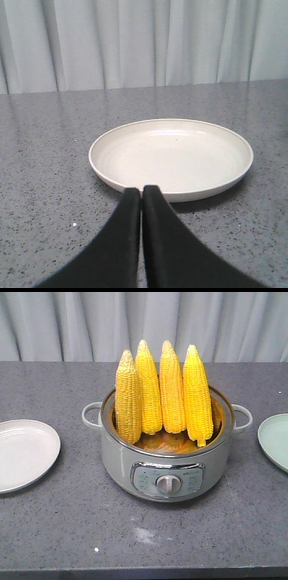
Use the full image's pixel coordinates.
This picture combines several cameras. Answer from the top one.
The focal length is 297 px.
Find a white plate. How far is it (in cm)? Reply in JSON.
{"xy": [171, 156], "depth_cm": 39.6}
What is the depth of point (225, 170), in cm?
35.5
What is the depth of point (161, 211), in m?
0.10
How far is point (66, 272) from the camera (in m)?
0.06
